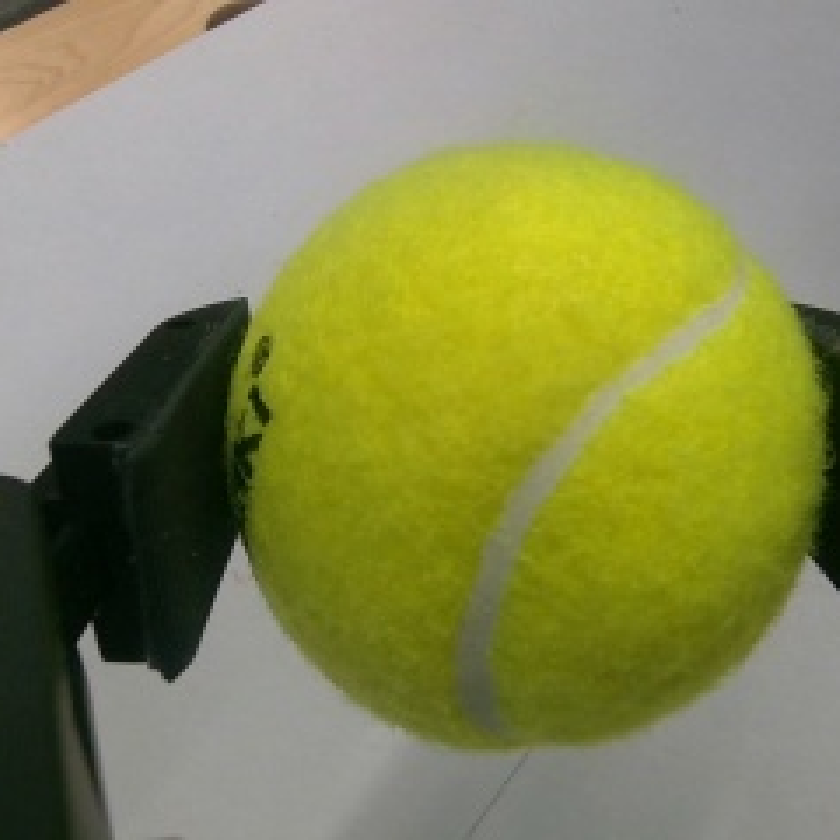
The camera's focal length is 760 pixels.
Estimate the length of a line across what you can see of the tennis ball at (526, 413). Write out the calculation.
Real span ≈ 5.3 cm
Edges: (526, 145), (526, 743)
Span in the image = 743 - 145 = 598 px
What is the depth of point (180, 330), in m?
0.10
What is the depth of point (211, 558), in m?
0.09
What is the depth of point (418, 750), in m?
0.19
